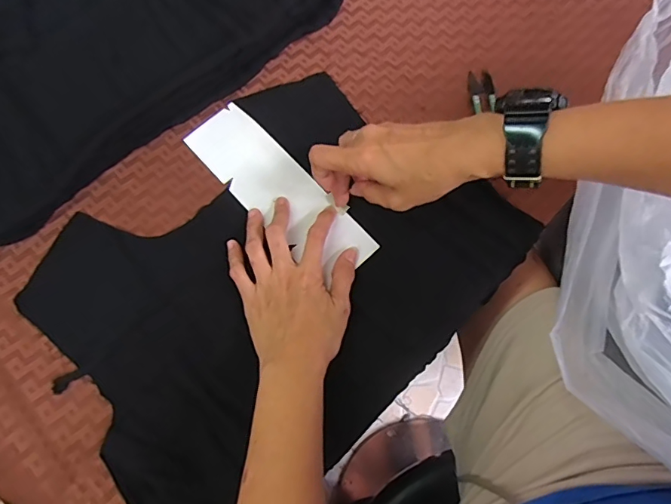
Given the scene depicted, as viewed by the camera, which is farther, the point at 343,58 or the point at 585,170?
the point at 343,58

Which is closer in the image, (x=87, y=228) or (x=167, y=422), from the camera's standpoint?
(x=167, y=422)

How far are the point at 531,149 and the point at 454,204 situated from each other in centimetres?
14.1

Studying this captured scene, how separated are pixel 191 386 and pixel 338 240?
189 mm

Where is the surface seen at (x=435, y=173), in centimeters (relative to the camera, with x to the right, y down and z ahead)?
(7.7, -6.0, 36.4)

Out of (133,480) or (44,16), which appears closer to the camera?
(133,480)

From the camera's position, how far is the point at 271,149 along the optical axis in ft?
1.625

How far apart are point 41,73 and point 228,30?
0.205 meters

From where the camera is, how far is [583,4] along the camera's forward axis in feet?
1.777

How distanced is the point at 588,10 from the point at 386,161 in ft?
1.192

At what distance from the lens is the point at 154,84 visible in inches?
20.62

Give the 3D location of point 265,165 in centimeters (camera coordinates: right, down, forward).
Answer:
(-7.3, -9.0, 49.1)

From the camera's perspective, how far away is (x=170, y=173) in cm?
49.5

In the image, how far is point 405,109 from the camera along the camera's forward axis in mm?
511

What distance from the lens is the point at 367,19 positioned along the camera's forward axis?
554mm

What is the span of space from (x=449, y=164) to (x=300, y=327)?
0.177 m

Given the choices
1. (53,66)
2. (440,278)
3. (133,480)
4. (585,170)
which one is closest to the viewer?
(585,170)

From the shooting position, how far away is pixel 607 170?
310 mm

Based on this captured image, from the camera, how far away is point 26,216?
0.474 meters

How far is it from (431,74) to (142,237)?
13.97 inches

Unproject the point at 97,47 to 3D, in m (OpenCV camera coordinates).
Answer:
(-0.268, -0.230, 0.530)

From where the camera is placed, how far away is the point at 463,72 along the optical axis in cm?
52.7

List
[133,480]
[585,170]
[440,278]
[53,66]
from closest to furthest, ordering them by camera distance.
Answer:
[585,170] → [133,480] → [440,278] → [53,66]
